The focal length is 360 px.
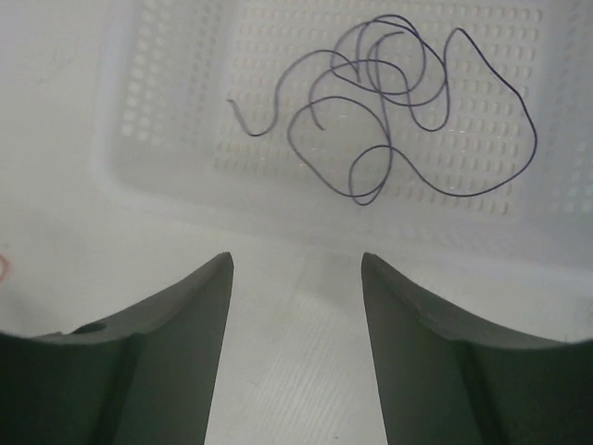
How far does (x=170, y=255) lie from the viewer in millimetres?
351

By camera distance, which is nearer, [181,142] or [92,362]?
[92,362]

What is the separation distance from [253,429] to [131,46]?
1.086 ft

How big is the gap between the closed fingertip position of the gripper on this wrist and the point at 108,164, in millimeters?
182

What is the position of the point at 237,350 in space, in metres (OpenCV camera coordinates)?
(-0.062, 0.116, 0.335)

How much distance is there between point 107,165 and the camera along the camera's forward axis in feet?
0.83

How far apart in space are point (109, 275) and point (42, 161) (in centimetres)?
14.5

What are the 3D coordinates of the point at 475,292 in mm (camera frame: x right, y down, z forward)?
(145, 58, 312)

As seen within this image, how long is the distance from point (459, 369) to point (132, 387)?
0.06 meters

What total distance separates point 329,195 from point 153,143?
15.4 centimetres

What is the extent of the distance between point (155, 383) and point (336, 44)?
0.34m

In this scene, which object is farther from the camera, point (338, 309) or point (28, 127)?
point (28, 127)

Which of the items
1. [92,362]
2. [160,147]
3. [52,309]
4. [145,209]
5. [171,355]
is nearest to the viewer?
[92,362]

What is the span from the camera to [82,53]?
1.262ft

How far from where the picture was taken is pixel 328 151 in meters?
0.33

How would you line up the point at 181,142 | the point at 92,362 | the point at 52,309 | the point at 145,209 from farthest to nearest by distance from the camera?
the point at 52,309 → the point at 181,142 → the point at 145,209 → the point at 92,362

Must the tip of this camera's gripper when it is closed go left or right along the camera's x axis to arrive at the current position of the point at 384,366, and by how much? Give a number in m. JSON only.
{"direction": "right", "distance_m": 0.027}

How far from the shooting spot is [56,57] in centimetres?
38.9

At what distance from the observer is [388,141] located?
12.75 inches

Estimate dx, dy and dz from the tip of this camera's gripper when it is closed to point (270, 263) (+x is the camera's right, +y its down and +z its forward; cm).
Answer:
(-3.0, 1.9, 18.8)

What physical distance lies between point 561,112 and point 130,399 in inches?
13.39

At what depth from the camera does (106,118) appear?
10.08 inches

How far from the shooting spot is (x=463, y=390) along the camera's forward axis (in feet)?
0.20

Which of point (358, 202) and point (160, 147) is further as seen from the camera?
point (358, 202)

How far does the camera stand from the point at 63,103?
1.256 ft

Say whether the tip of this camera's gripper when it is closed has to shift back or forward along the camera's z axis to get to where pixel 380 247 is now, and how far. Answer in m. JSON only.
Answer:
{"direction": "forward", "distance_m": 0.077}

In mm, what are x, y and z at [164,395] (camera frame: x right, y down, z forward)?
(-30, 37, 78)
